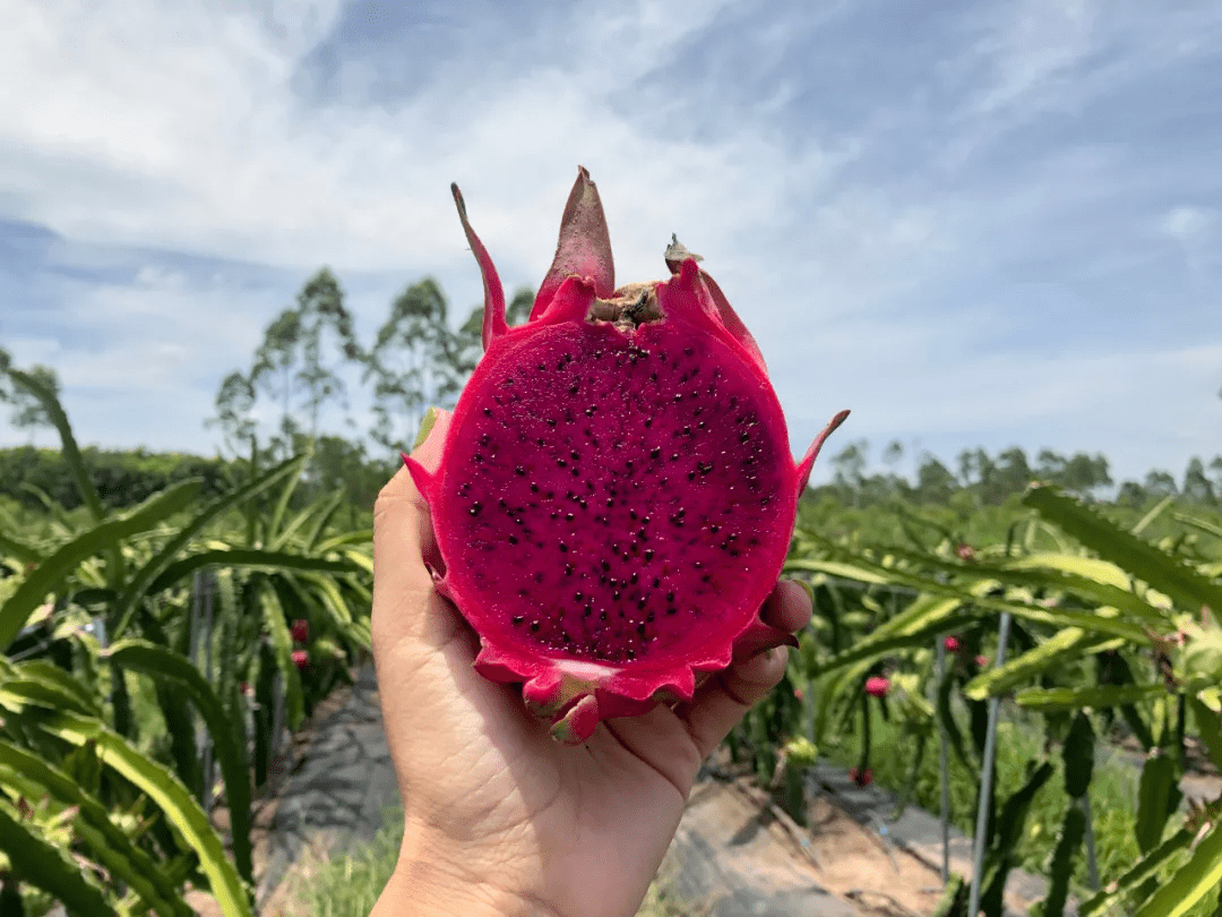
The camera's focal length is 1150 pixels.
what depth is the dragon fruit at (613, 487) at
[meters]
0.286 m
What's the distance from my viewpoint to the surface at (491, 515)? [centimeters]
29.0 cm
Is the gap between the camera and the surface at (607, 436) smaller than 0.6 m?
yes
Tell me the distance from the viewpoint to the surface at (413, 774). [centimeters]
29.8 cm
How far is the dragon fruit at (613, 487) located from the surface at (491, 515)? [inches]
1.3 in
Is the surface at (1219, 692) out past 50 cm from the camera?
no
